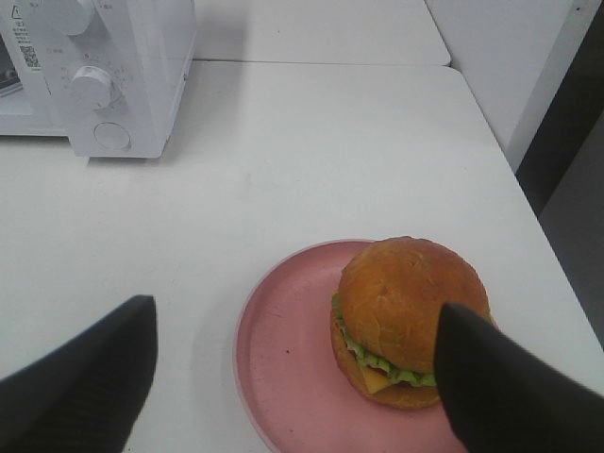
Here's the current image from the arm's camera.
1. Along the approach direction, how far is the pink plate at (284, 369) past the fingertips in millimetres?
Roughly 196mm ahead of the tips.
2. what sideways move puts the gripper in line with the burger in millimetres?
From here, 70mm right.
3. The gripper needs to line up with the pink plate; what side-to-side move does that take in millimetres?
Maybe 10mm left.
4. what's the forward distance to the burger from the fingertips along the tool axis
Give it in millimetres.
Approximately 152mm.
